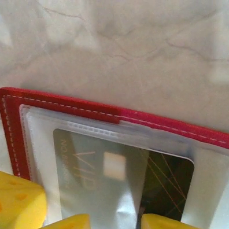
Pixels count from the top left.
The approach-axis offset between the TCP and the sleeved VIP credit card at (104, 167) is 1.1 cm.
